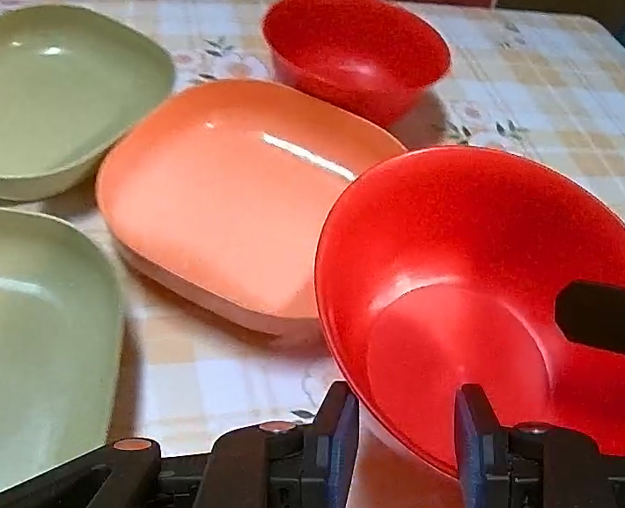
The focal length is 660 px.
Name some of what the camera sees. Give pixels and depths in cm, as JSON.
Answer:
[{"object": "wide red bowl", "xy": [478, 299], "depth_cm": 21.8}, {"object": "small deep red bowl", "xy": [359, 53], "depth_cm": 43.7}, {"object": "orange plate", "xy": [231, 194], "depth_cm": 34.2}]

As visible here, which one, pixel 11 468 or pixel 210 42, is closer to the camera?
pixel 11 468

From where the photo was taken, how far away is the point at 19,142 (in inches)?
13.39

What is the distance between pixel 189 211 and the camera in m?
0.33

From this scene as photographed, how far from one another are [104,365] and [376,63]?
0.28m

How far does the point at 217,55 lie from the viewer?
0.43 metres

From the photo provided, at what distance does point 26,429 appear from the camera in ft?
0.78

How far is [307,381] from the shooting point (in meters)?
0.28

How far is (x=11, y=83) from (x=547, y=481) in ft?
1.24

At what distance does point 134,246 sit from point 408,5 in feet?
1.24

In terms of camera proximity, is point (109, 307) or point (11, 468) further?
point (109, 307)

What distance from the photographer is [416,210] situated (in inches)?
8.20

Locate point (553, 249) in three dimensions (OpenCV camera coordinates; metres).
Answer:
(0.080, -0.001, 0.210)

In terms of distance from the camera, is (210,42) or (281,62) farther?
(210,42)

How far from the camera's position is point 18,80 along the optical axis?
36.7cm

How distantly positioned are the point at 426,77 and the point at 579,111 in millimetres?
158

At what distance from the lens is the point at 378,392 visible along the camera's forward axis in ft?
0.61

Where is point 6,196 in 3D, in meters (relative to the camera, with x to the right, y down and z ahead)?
(-0.153, -0.027, 0.302)
